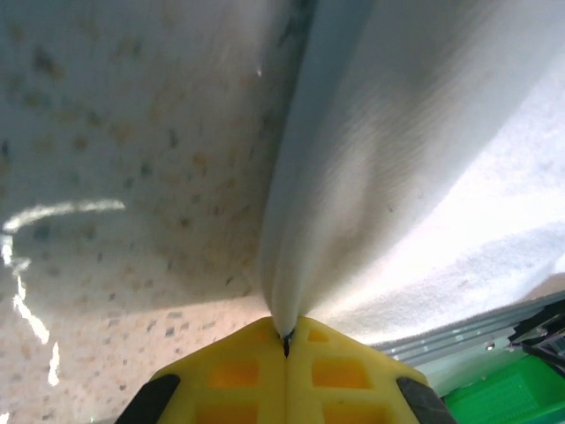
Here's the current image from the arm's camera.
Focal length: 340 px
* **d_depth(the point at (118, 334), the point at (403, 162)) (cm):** 2
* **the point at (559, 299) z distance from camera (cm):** 31
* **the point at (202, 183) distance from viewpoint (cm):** 6
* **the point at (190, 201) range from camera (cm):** 6
